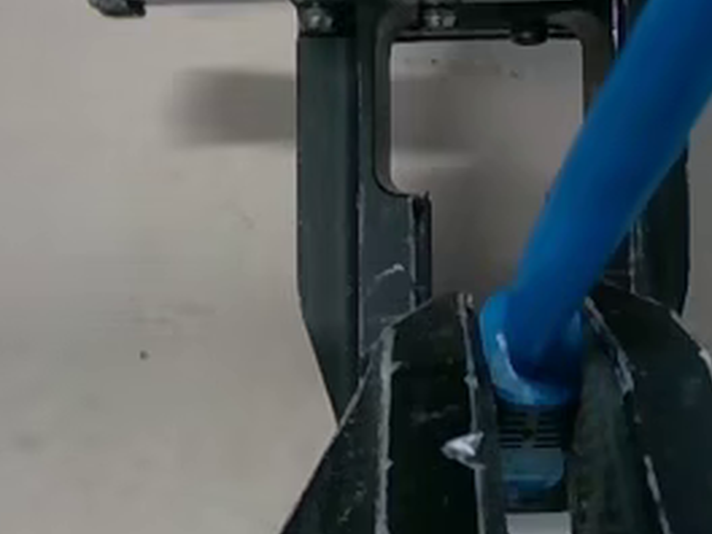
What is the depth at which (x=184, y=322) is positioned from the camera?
0.488 feet

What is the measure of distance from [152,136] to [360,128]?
49 millimetres

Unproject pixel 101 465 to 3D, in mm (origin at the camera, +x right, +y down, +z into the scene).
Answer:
(-33, 26, 141)

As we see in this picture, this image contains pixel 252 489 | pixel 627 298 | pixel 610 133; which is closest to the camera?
pixel 610 133

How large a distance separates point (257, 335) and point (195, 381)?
0.034 ft

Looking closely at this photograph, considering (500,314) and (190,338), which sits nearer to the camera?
(500,314)

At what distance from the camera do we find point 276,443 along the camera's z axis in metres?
0.142

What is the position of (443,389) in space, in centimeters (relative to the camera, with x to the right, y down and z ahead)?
(0.6, 0.9, 7.6)

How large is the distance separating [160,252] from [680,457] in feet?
0.322

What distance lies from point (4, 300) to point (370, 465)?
0.094m

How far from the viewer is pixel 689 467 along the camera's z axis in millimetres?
68

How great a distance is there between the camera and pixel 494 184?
15.4 cm

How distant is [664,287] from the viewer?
120mm

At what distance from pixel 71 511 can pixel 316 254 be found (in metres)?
0.048

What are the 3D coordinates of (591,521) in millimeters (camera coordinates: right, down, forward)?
(18, 19, 80)

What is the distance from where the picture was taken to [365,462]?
0.071 meters

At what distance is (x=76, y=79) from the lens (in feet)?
0.534

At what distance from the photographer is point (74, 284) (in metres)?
0.151

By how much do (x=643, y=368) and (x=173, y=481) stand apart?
8.0cm

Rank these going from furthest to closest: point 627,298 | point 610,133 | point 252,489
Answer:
point 252,489
point 627,298
point 610,133

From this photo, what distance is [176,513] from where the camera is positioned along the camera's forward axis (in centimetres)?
13.9

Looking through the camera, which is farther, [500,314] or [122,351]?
[122,351]
